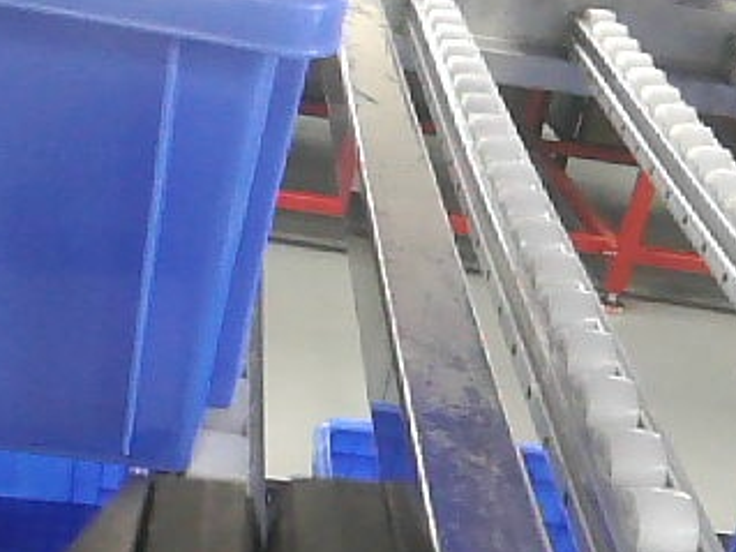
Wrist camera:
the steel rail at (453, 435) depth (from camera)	15.5 in
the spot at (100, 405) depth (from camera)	14.0 in
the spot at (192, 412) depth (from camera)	14.5 in
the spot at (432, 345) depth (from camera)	17.5 in
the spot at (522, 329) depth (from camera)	23.8 in
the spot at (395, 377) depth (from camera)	16.8 in
